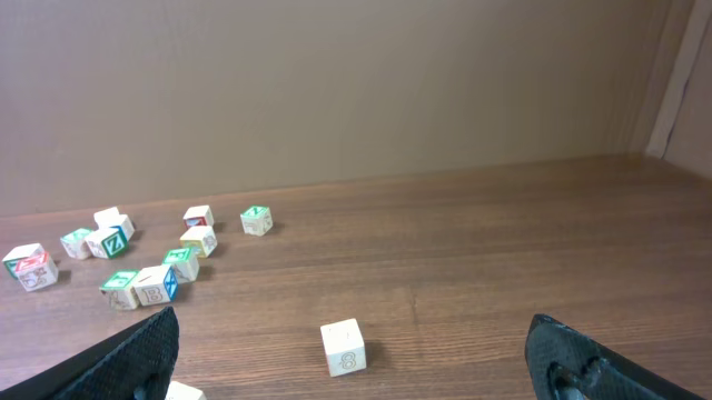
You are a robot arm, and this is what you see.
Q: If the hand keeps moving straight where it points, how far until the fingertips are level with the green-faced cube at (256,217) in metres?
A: 0.36
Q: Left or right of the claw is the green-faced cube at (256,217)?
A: left
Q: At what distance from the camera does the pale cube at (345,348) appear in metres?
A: 0.28
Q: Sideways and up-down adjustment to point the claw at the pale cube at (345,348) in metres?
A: 0.01 to the left / 0.15 down
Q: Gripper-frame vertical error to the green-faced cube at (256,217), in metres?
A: 0.15 down
